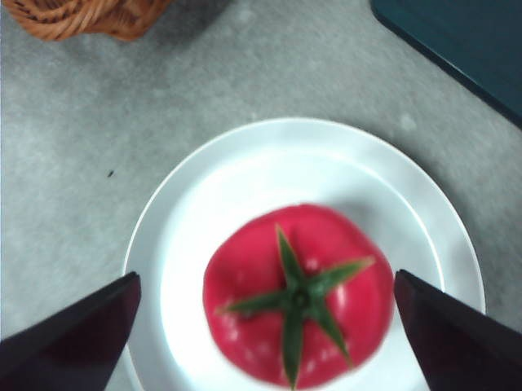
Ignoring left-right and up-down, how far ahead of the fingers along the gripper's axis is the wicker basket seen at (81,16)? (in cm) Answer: 11.4 centimetres.
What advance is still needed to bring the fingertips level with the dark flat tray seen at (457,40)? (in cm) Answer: 11.2 centimetres from the fingertips.
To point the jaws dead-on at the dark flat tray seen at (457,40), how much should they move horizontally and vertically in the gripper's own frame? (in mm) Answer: It's 102 millimetres right and 78 millimetres up.
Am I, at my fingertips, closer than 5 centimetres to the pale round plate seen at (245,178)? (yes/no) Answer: No
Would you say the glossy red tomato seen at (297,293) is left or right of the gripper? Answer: Pretty sure it's right.
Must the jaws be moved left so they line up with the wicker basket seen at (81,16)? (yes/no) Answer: Yes
